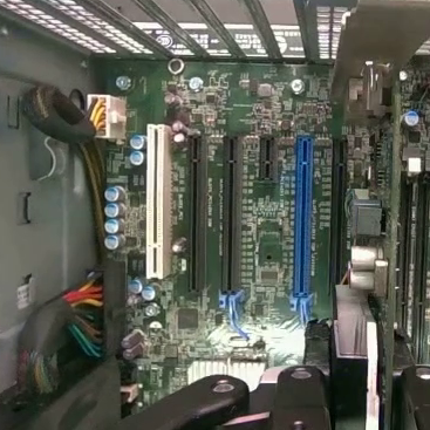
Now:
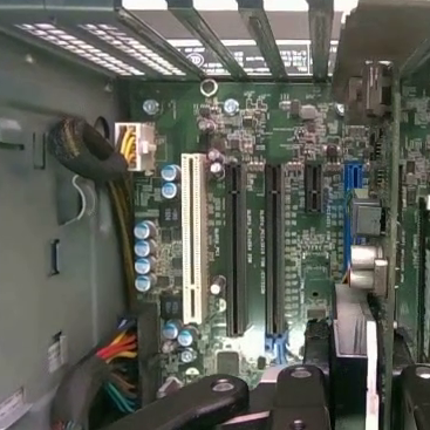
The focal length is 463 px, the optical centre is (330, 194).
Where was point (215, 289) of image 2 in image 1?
[176, 250]
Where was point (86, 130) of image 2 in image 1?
[57, 97]
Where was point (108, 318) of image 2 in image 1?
[78, 270]
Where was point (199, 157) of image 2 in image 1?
[164, 128]
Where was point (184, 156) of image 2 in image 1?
[150, 126]
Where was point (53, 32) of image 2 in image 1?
[22, 6]
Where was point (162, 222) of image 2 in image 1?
[131, 187]
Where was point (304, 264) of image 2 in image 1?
[258, 229]
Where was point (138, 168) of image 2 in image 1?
[108, 135]
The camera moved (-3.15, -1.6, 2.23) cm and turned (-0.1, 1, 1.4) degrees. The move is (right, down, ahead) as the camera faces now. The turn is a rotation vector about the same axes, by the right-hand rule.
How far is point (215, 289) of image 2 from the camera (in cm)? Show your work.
Same point in image 1: (176, 250)
Lens distortion: small
With the camera's turn undone = (176, 250) rotated by (0.1, -1, -1.4) degrees = (168, 253)
Disparity in x = 168 - 215 = -47 px
Pixels from centre = 168 - 330 = -162 px
Depth = (focal length × move right - pixels from centre × move ahead) / disparity = (463 × (-3.15) - (-162) × 2.23) / (-47) = (-1458.45 - (-361.26)) / (-47) = -1097.19 / (-47) = 23.3 cm
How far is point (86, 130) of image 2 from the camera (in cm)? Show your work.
Same point in image 1: (57, 97)
Lens distortion: small
With the camera's turn undone = (57, 97) rotated by (0.1, -1, -1.4) degrees = (44, 102)
Disparity in x = 44 - 86 = -42 px
Pixels from centre = 44 - 330 = -286 px
Depth = (focal length × move right - pixels from centre × move ahead) / disparity = (463 × (-3.15) - (-286) × 2.23) / (-42) = (-1458.45 - (-637.78)) / (-42) = -820.67 / (-42) = 19.5 cm
